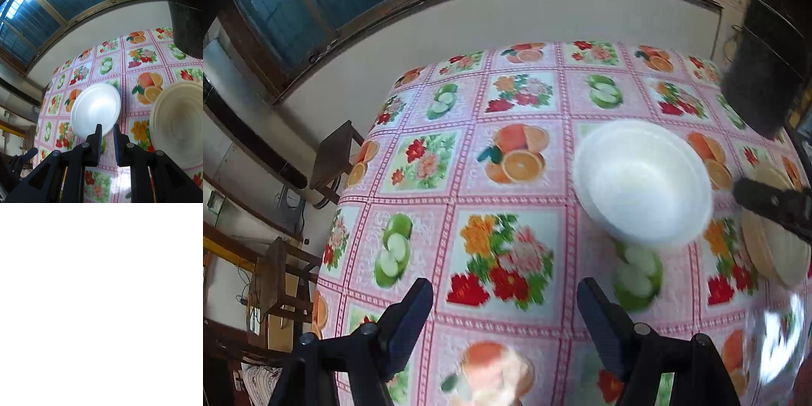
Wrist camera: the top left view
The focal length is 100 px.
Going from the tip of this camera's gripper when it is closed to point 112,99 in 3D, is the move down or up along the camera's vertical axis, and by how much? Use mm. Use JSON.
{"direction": "up", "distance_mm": 43}

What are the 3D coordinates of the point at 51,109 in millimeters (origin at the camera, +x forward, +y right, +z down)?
(382, -221, 35)

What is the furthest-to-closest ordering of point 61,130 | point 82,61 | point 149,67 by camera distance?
point 82,61
point 61,130
point 149,67

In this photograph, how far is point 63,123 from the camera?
0.299 metres

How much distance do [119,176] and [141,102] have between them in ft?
0.547

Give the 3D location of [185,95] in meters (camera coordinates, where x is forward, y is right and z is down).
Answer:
(0.130, 0.159, -0.011)

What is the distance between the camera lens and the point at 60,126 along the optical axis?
30.5 cm

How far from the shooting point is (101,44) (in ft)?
1.274

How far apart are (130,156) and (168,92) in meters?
0.126

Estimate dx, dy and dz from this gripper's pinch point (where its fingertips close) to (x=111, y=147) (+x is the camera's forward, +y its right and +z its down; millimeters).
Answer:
(60, 12, 60)

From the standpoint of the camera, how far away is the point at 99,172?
0.570 feet

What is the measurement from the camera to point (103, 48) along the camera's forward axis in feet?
1.197

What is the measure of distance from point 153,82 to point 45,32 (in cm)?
151.9

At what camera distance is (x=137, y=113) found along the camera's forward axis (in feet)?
0.630

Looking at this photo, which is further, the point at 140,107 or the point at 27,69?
the point at 27,69

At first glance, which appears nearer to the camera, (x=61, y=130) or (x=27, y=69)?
(x=61, y=130)

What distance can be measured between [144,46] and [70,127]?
0.360 metres

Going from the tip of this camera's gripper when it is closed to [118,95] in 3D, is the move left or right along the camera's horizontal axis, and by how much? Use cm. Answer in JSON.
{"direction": "right", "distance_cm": 2.4}

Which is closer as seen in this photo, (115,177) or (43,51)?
(115,177)

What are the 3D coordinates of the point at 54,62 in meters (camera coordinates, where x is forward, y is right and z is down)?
(1.244, -0.710, -0.577)

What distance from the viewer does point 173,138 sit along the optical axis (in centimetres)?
13.1

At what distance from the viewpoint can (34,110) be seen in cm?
180.6

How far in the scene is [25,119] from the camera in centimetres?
150.2

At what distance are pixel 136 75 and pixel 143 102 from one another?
8.0cm

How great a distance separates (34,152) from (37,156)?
202 millimetres

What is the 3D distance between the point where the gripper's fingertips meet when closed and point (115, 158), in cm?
9.3

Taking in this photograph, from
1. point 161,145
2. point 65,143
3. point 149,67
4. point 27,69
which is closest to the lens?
point 161,145
